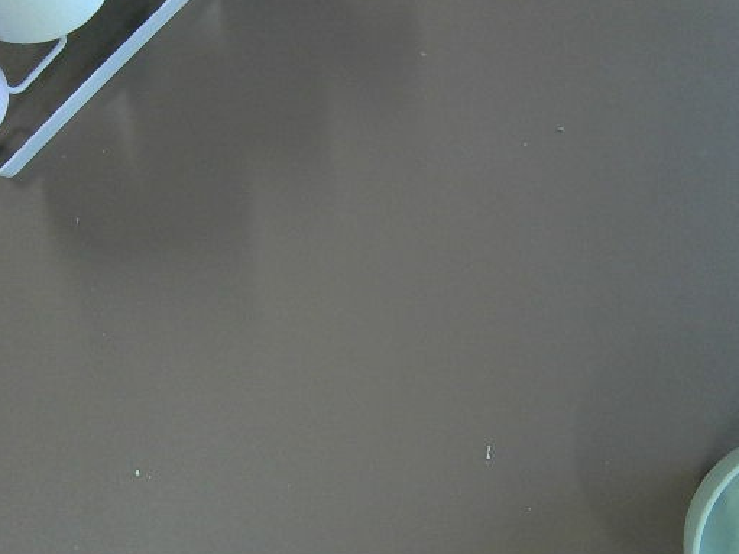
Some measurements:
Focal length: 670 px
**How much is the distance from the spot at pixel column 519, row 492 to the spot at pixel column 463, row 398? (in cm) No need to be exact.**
6 centimetres.

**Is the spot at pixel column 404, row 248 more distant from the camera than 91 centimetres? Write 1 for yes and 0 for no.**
0

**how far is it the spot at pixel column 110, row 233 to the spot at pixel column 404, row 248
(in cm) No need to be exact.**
17 centimetres.

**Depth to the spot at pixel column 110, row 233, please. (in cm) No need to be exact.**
40 centimetres.

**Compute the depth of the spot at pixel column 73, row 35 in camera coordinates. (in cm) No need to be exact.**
40 centimetres.

